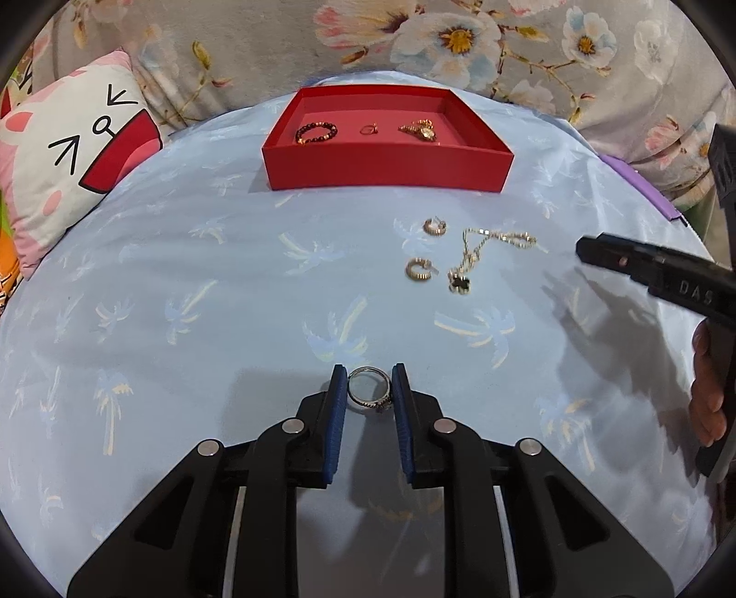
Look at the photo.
Operator: In this picture, how far from the camera is the surface at (x=357, y=456)?
(A) 11 cm
(B) 7 cm
Robot: A
Operator: Would the surface at (x=254, y=244) be more than 40 cm from the camera in this shot?
(A) No
(B) Yes
Robot: A
Operator: Hey, which is nearer the camera, the surface at (x=360, y=107) or the surface at (x=232, y=163)?
(A) the surface at (x=232, y=163)
(B) the surface at (x=360, y=107)
Robot: A
